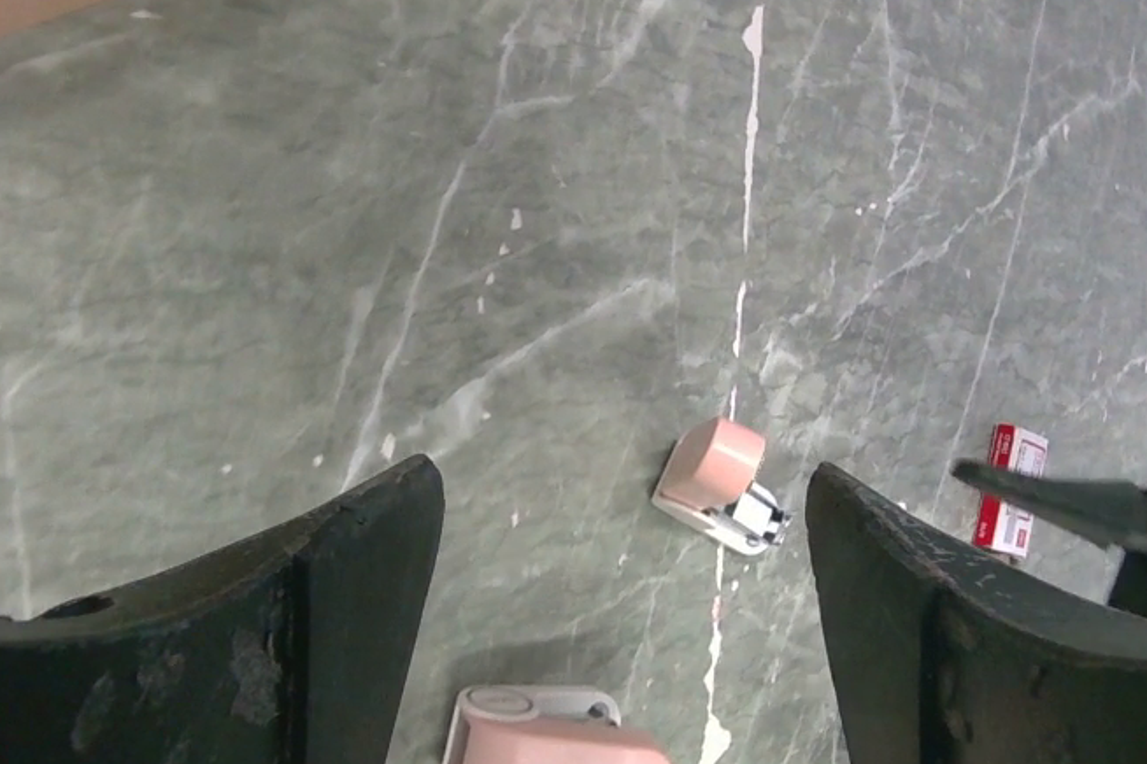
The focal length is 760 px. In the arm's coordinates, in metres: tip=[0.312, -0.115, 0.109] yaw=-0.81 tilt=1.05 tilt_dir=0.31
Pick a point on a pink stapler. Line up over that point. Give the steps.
Pink stapler: at (542, 743)
Where the gripper would land: (431, 443)
Error right in the image ≈ 0.023 m
Error up in the image ≈ -0.086 m
Image right, in the arm's axes = (cos(yaw), sin(yaw)) = (cos(-0.81), sin(-0.81)) = (0.689, -0.724)
Image up, in the arm's axes = (-sin(yaw), cos(yaw)) = (0.724, 0.689)
Move = error right · image right + error up · image up = 0.023 · (0.689, -0.724) + (-0.086) · (0.724, 0.689) = (-0.046, -0.076) m
New position = tip + move = (0.312, -0.115) + (-0.046, -0.076) = (0.266, -0.191) m
Length of the move = √((-0.046)² + (-0.076)²) = 0.089 m
Lined up to begin with (within 0.02 m)? 0.089 ≥ 0.02, so no
